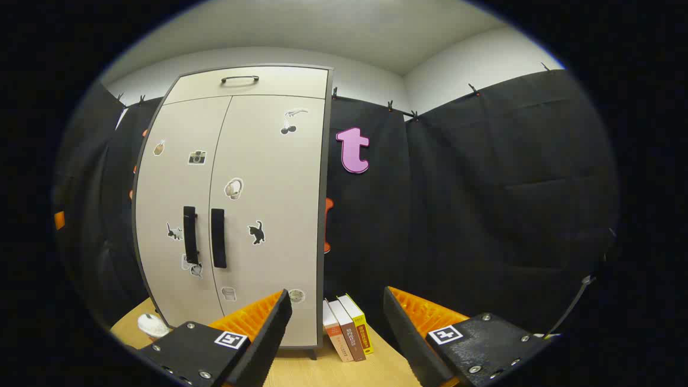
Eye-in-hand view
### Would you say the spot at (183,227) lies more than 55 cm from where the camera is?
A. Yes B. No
B.

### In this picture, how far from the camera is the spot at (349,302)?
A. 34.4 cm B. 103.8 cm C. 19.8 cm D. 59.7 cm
D.

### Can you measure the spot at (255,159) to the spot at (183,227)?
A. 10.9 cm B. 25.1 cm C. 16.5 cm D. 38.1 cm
B.

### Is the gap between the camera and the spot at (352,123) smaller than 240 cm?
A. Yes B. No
A.

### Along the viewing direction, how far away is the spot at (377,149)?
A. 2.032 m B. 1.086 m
B.

